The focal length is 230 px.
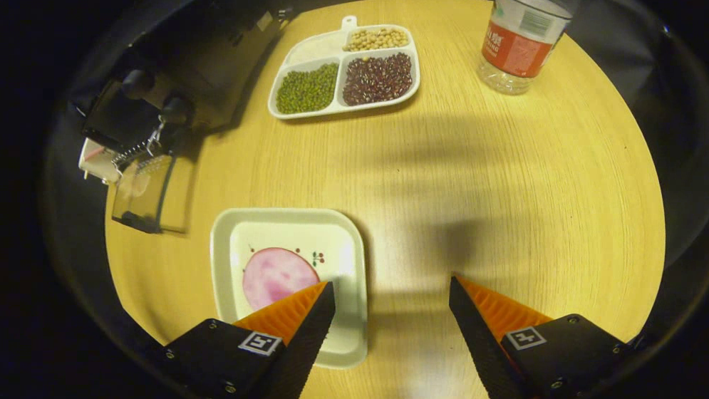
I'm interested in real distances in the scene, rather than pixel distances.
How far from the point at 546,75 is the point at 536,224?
202mm

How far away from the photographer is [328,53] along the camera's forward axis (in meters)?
0.208

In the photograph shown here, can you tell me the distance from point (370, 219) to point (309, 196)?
0.058m

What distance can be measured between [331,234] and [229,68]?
0.789 feet

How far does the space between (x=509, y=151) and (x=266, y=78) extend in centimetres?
29.9

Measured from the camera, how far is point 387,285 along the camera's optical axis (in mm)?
161

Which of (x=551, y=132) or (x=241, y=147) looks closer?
(x=551, y=132)

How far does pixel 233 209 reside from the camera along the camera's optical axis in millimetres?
196

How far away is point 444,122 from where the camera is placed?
0.175 m

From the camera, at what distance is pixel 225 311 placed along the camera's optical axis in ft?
0.570

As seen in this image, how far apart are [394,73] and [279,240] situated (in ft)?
0.662

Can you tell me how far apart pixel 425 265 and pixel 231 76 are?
0.297 meters

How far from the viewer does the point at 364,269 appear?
0.154 metres

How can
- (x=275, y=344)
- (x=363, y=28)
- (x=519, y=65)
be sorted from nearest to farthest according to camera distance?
(x=275, y=344) < (x=519, y=65) < (x=363, y=28)

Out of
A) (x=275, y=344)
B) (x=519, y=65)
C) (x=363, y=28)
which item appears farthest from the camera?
(x=363, y=28)

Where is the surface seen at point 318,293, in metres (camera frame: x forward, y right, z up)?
(0.135, -0.024, -0.068)

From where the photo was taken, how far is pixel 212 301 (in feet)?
0.669

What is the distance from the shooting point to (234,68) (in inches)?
7.98

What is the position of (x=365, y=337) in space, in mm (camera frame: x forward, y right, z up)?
(147, 4, -121)

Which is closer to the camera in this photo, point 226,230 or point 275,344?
point 275,344

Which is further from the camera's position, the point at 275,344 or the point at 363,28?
the point at 363,28

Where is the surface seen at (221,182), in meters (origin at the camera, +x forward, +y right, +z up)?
(0.229, -0.153, 0.020)

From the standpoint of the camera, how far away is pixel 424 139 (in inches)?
6.94
